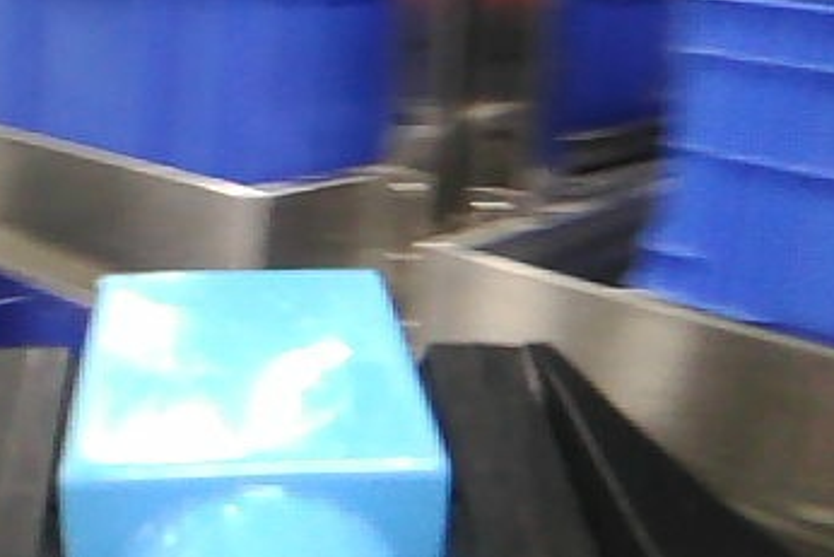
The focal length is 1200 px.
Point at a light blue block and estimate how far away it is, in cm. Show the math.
Pixel: (249, 427)
Edges: (59, 499), (449, 499)
Span in pixels = 449 − 59 = 390 px
True span ≈ 3.1 cm
Distance = focal length × true span / span in pixels = 1200 × 3.1 / 390 = 9.5 cm
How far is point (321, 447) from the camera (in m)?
0.098
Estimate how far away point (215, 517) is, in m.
0.093
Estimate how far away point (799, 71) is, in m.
0.542
